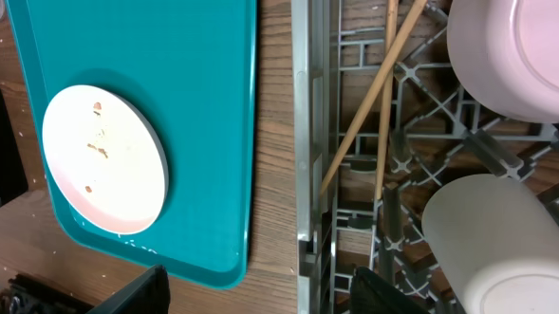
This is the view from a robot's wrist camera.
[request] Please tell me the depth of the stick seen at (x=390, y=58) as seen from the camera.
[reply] That's 19.1 cm.
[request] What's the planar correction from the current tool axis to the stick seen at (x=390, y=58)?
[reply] The gripper should go 8.2 cm to the right and 5.5 cm up.
